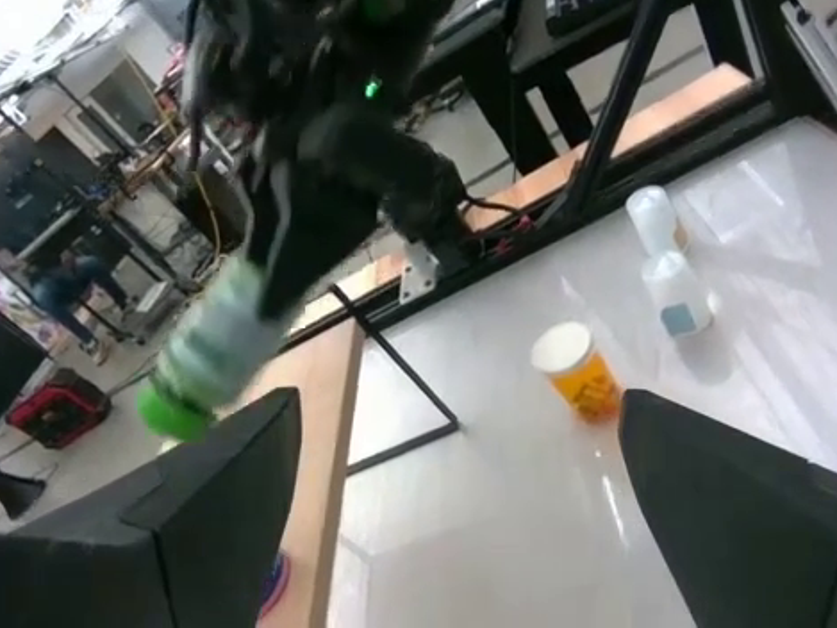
**If image x increased to the left instead, would the x of the green cap at (174, 420) minus the x of the small white bottle at (652, 214) be positive or negative?**
positive

**From the camera's view, which side of the green cap at (174, 420) should I push, right or left, to slide it away from the white cap at (561, 348)?**
right

